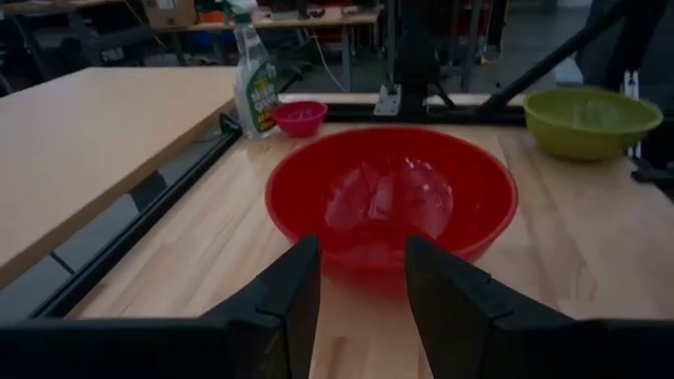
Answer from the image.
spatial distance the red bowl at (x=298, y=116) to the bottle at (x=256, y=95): 10 cm
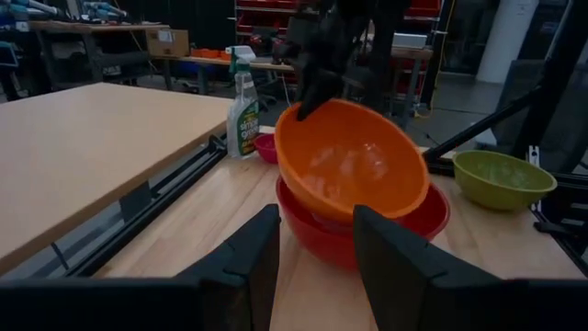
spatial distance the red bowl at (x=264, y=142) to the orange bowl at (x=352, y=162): 38 cm
